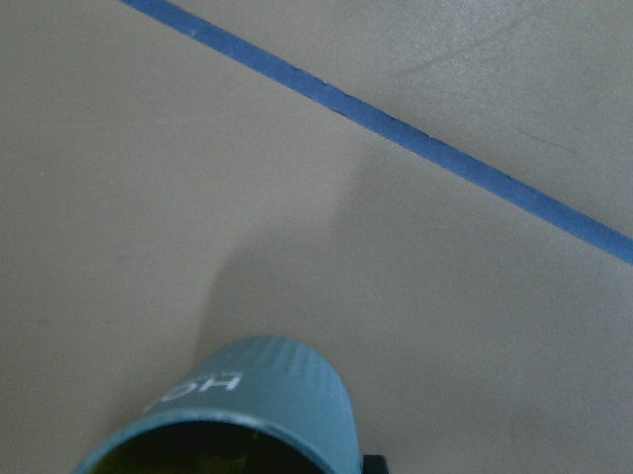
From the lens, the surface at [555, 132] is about 21 cm away.
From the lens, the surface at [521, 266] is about 21 cm away.
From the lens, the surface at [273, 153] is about 21 cm away.
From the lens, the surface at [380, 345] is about 21 cm away.
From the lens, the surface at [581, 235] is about 20 cm away.
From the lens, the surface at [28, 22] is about 22 cm away.
